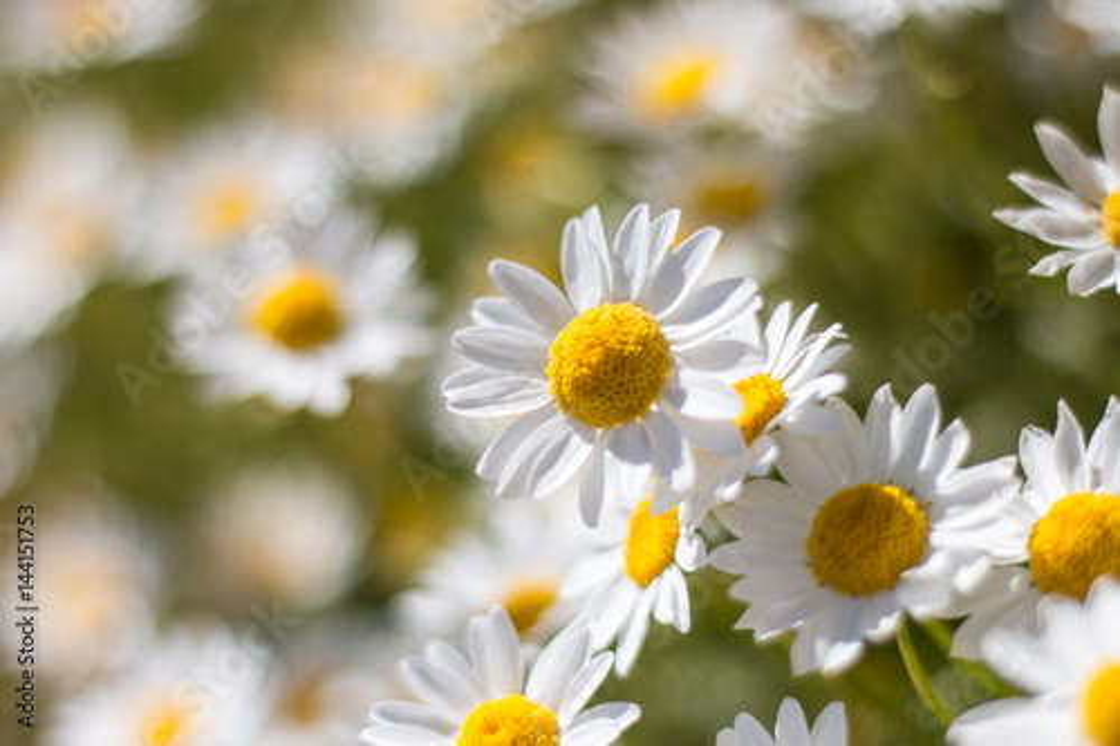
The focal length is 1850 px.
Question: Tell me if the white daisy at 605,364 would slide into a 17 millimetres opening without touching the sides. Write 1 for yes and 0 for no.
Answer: 0

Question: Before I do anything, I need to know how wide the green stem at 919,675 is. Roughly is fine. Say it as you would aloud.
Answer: Two millimetres

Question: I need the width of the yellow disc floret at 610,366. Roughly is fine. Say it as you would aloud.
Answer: Fifteen millimetres

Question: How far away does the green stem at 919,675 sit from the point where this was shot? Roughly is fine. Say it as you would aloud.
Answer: Two hundred fourteen millimetres

